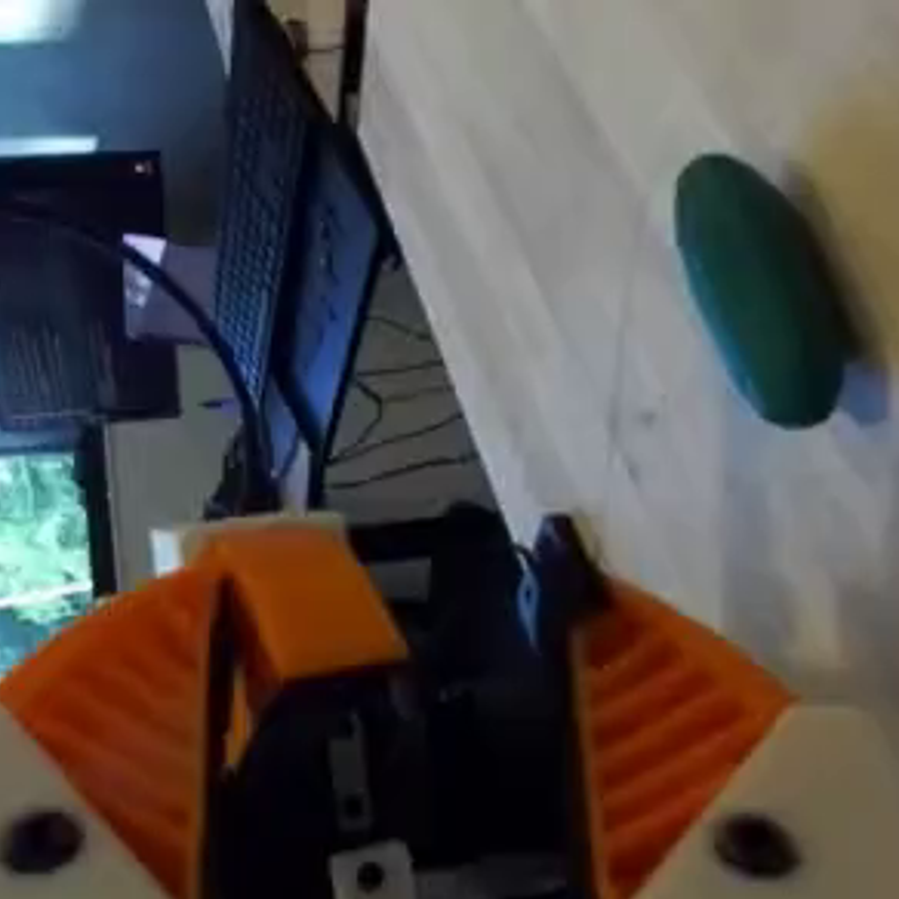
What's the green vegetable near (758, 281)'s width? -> 3.6cm
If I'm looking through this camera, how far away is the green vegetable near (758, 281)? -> 29.5cm
